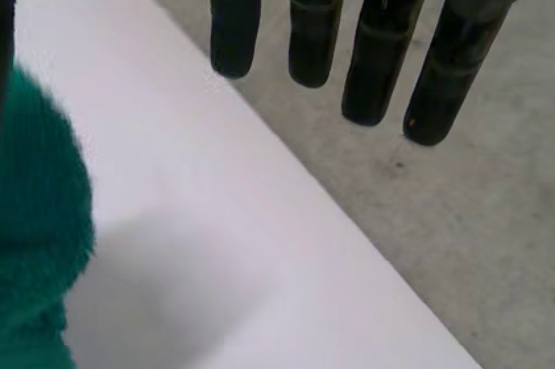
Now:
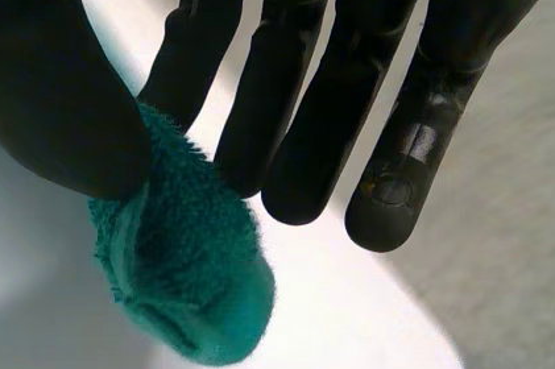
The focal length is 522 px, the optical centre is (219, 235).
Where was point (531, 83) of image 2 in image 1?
out of view
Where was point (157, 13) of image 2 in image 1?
[241, 115]
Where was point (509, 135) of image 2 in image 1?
out of view
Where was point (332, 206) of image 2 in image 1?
[455, 343]
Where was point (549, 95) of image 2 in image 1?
out of view
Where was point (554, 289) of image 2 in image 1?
out of view
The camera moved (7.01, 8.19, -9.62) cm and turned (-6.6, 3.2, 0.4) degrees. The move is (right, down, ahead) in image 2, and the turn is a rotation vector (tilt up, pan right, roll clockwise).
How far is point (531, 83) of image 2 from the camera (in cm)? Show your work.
Same point in image 1: out of view, so can't triangulate
Estimated depth: about 53.5 cm
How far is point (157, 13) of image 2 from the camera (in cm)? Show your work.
Same point in image 1: (241, 115)
Lens distortion: small
Without the rotation = (241, 115) rotated by (6.6, -3.2, -0.4) degrees = (211, 50)
Shift in x = 211 - 157 = 54 px
Pixels from centre = 211 - 219 = -8 px
Depth = (focal length * move right - pixels from centre * move ahead) / shift = (522 * 7.01 - (-8) * (-9.62)) / 54 = (3659.22 - 76.96) / 54 = 3582.26 / 54 = 66.3 cm
